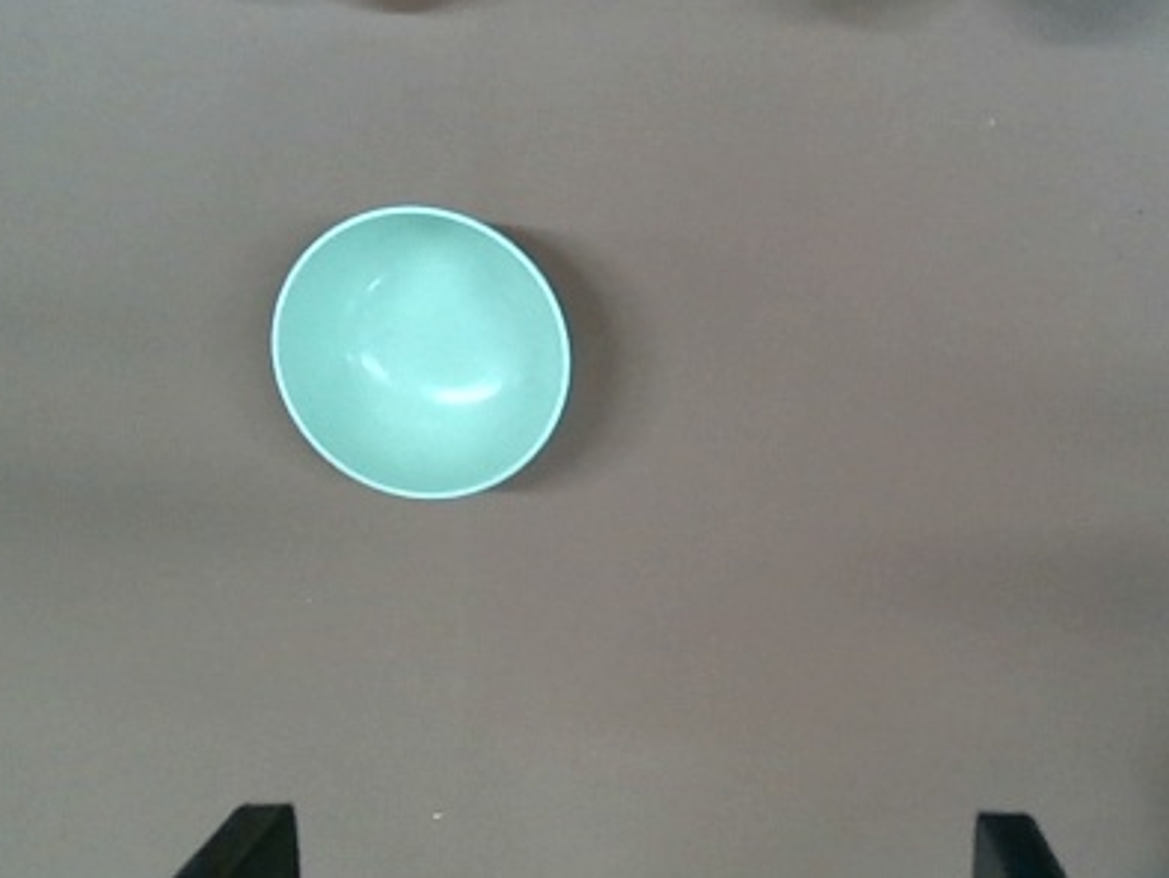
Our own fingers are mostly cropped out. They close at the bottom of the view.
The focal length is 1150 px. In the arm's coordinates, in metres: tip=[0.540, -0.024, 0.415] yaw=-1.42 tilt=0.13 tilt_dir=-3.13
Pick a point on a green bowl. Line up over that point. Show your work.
Green bowl: pixel (422, 342)
Where the gripper would land: (707, 331)
Offset right in the image ≈ -0.141 m
Offset up in the image ≈ -0.003 m
Image right, in the arm's axes = (cos(yaw), sin(yaw)) = (cos(-1.42), sin(-1.42)) = (0.150, -0.989)
Image up, in the arm's axes = (-sin(yaw), cos(yaw)) = (0.989, 0.150)
Move = offset right × image right + offset up × image up = -0.141 × (0.150, -0.989) + (-0.003) × (0.989, 0.150) = (-0.024, 0.139) m
Goal = tip + move = (0.540, -0.024) + (-0.024, 0.139) = (0.516, 0.115) m
Distance to move = √((-0.024)² + 0.139²) = 0.141 m
Lined up before moving (within 0.02 m)? 0.141 ≥ 0.02, so no
